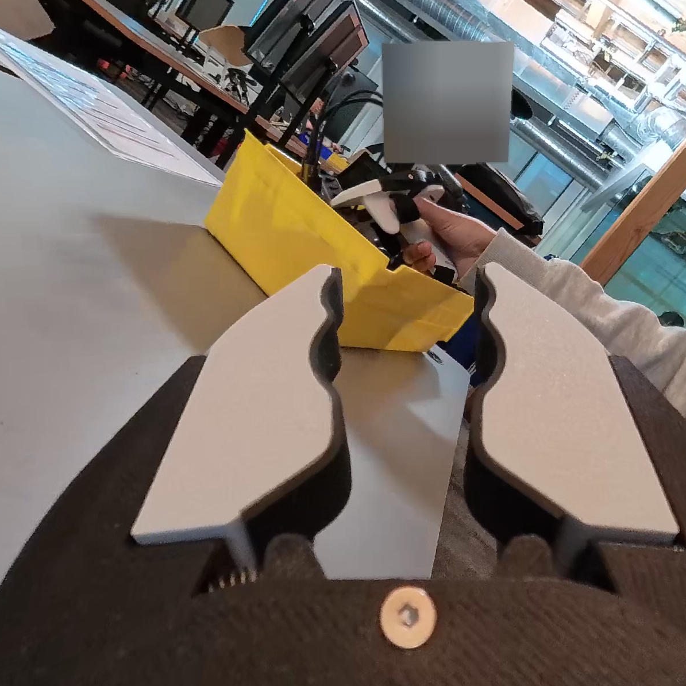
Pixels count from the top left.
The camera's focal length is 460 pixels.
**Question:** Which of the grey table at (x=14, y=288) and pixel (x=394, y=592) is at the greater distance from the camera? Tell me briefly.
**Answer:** Looks like the grey table at (x=14, y=288).

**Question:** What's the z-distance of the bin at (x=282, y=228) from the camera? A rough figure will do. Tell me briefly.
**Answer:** 43 cm from the camera.

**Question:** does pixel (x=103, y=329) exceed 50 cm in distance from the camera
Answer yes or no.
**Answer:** no

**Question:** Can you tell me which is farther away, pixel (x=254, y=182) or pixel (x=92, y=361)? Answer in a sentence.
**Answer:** It's pixel (x=254, y=182).

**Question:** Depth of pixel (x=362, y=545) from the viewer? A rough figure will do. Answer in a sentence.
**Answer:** Pixel (x=362, y=545) sits about 24 cm away.

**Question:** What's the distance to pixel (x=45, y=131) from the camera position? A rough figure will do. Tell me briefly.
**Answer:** 44 cm, roughly.

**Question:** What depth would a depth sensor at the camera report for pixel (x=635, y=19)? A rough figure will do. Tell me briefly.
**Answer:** Depth: 306 cm.

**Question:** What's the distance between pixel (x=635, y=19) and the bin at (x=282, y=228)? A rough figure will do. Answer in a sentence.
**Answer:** They're about 428 cm apart.

